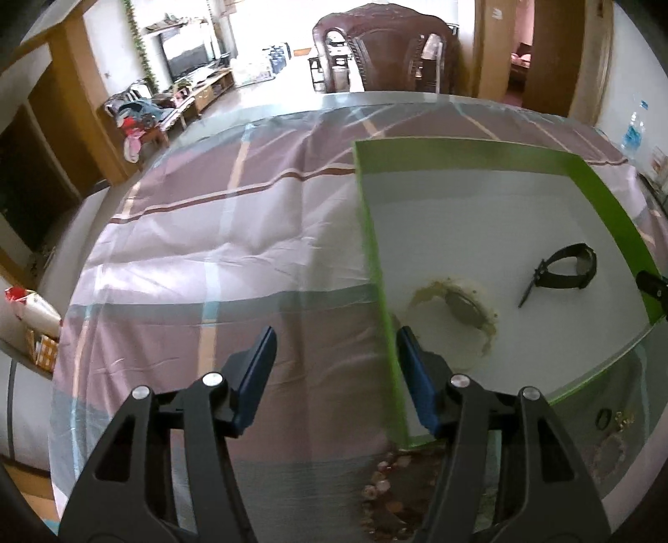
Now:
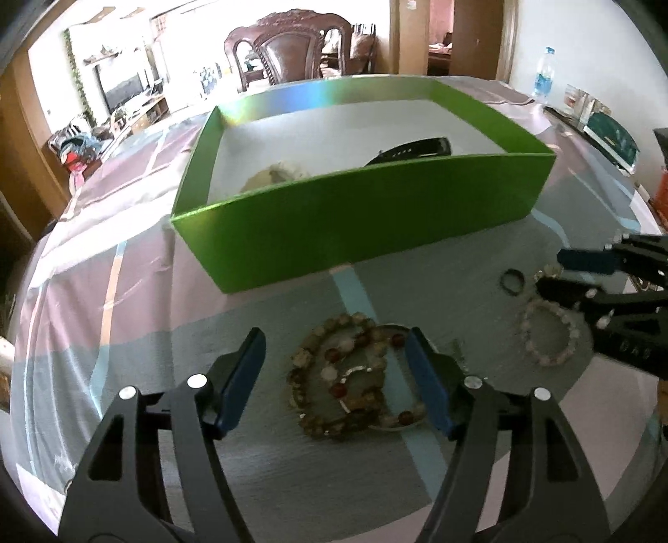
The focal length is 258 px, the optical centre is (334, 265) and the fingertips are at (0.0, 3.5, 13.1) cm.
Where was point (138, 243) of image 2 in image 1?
[241, 318]
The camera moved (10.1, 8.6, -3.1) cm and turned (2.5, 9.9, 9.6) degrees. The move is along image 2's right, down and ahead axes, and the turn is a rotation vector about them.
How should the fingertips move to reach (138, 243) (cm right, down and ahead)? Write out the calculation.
In image 1: (241, 318)
Lens distortion: too large to triangulate
Depth by eye ~ 20.3 cm
Right of the camera ~ -19.7 cm
Down from the camera ~ -2.2 cm
Offset = (right, down, depth) - fingertips = (-19.7, -2.2, 20.3) - (0.0, 3.5, 13.1) = (-19.7, -5.7, 7.2) cm
If I closed now, would that point be between the fingertips? no
